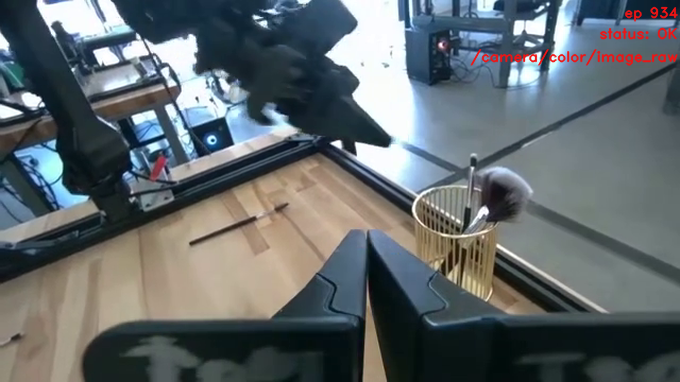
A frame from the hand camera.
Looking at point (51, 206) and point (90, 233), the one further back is point (51, 206).
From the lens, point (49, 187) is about 1.41 m away.
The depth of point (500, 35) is 3.01 m.
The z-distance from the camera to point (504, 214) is 0.29 m.
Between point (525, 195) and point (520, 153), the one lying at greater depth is point (520, 153).
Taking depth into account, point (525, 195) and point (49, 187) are 1.76 m apart.
